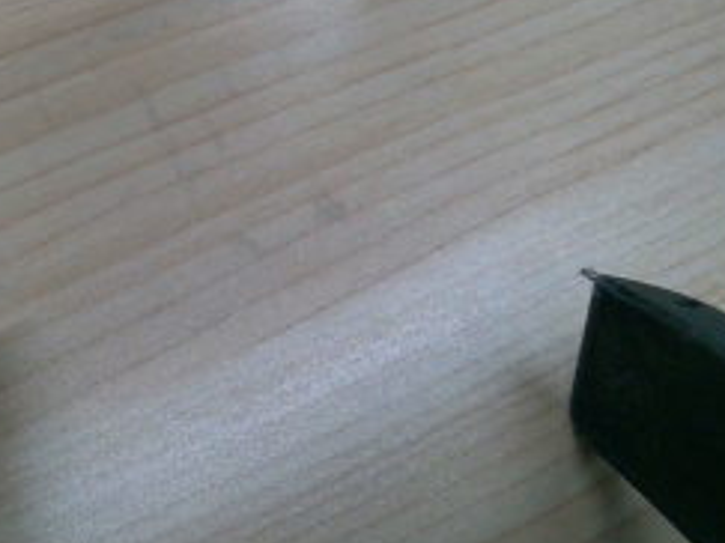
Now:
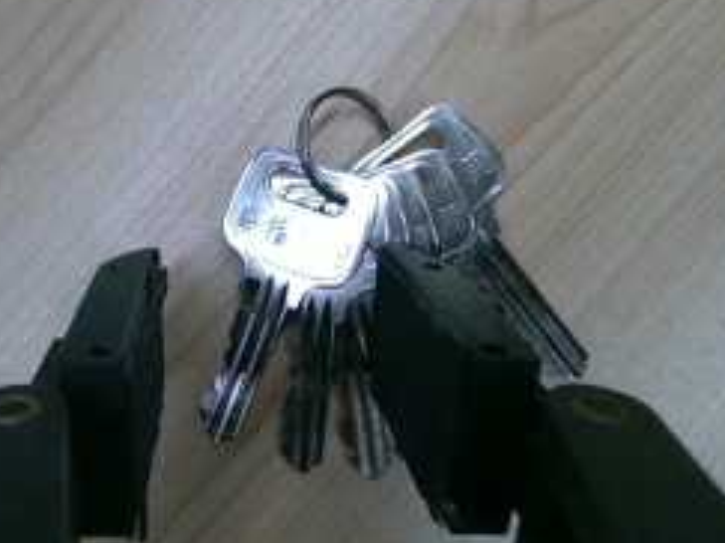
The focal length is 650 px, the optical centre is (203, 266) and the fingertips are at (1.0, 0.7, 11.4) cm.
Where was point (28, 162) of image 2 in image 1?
[562, 208]
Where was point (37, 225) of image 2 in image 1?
[559, 271]
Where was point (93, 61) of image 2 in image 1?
[649, 151]
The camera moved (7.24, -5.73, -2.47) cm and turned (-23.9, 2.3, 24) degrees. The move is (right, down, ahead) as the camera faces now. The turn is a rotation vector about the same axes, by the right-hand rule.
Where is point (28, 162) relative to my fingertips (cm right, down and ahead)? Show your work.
Match in image 1: (562, 208)
Lens distortion: small
Corrected for the turn = (562, 208) rotated by (23.9, -2.3, -24) degrees = (468, -253)
Parallax in x = 468 - 28 = 440 px
Pixels from centre = 468 - 203 = 265 px
Depth = (focal length · move right - pixels from centre · move ahead) / parallax = (650 · 7.24 - 265 · (-2.47)) / 440 = (4706 - (-654.55)) / 440 = 5360.55 / 440 = 12.2 cm
Right of the camera = (x - centre x) · depth / focal length = (28 - 203) · 12.2 / 650 = -3.3 cm
Down from the camera = (y - centre y) · depth / focal length = (162 - 266) · 12.2 / 650 = -2.0 cm
Offset = (right, down, depth) - fingertips = (-3.3, -2.0, 12.2) - (1.0, 0.7, 11.4) = (-4.3, -2.7, 0.8) cm
If I closed now, would that point be between the fingertips? no
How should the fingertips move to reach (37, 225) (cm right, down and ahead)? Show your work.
Match in image 1: (559, 271)
Lens distortion: small
Corrected for the turn = (559, 271) rotated by (23.9, -2.3, -24) degrees = (481, -171)
Parallax in x = 481 - 37 = 444 px
Pixels from centre = 481 - 203 = 278 px
Depth = (focal length · move right - pixels from centre · move ahead) / parallax = (650 · 7.24 - 278 · (-2.47)) / 444 = (4706 - (-686.66)) / 444 = 5392.66 / 444 = 12.1 cm
Right of the camera = (x - centre x) · depth / focal length = (37 - 203) · 12.1 / 650 = -3.1 cm
Down from the camera = (y - centre y) · depth / focal length = (225 - 266) · 12.1 / 650 = -0.8 cm
Offset = (right, down, depth) - fingertips = (-3.1, -0.8, 12.1) - (1.0, 0.7, 11.4) = (-4.1, -1.5, 0.7) cm
If I closed now, would that point be between the fingertips? maybe
